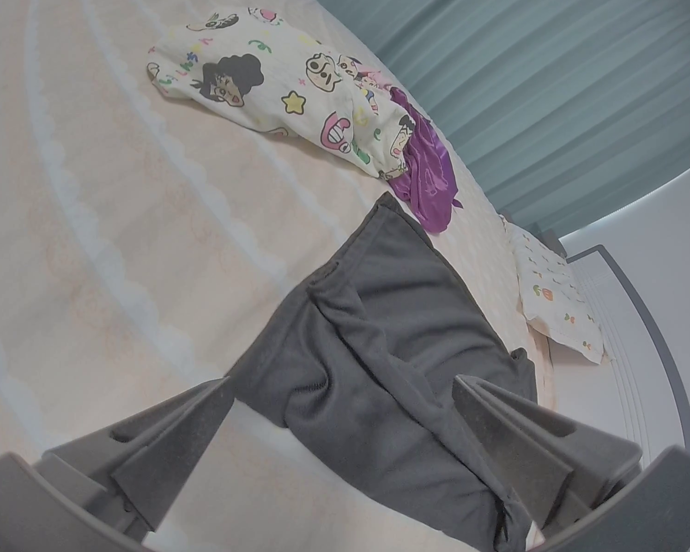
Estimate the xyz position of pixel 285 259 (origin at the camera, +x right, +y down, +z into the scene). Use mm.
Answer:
(-42, -11, 165)

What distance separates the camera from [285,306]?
0.146 m

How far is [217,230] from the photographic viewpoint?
0.453 ft

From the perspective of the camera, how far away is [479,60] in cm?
91.8

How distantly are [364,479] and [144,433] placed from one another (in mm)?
140

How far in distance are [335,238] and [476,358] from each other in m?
0.253

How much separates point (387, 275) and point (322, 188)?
103mm

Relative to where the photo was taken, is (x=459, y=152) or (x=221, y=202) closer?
(x=221, y=202)

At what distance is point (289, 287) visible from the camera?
0.523 feet

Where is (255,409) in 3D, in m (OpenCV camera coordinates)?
(-0.045, 0.069, 0.109)

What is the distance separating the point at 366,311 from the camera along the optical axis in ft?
0.623

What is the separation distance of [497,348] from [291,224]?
391 millimetres

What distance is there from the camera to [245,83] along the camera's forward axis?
0.154m

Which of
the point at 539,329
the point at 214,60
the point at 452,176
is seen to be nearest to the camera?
the point at 214,60

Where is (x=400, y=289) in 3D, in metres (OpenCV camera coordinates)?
(0.054, 0.014, 0.230)

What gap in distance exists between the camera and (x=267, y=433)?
0.113 meters

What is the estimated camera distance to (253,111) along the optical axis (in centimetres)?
17.0

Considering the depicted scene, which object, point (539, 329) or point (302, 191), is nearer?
point (302, 191)

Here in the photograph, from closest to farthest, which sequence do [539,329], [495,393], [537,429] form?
[537,429]
[495,393]
[539,329]

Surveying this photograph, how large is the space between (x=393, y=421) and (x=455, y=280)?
0.218 metres

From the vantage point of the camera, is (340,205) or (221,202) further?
(340,205)

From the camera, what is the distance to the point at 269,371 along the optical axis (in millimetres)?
122

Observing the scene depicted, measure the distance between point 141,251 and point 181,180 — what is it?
0.057 m
